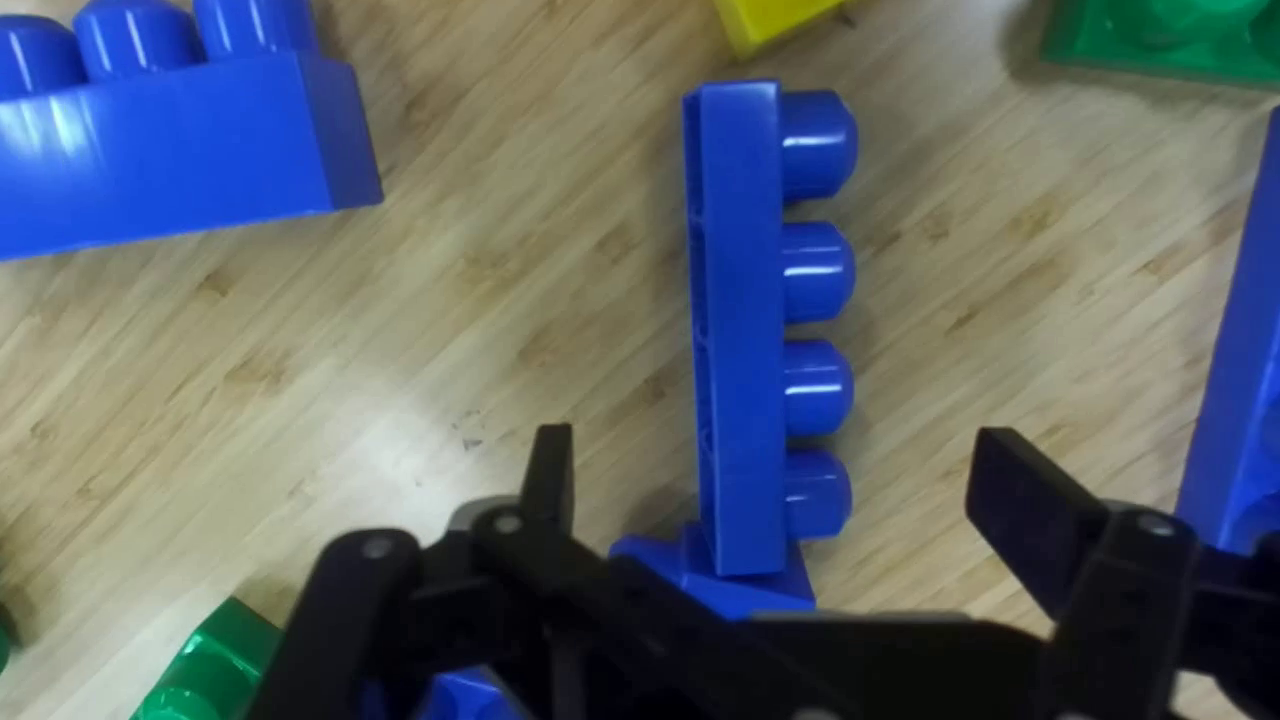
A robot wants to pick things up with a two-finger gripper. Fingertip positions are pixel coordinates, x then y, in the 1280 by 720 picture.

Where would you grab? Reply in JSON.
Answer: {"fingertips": [[654, 332], [885, 363]]}

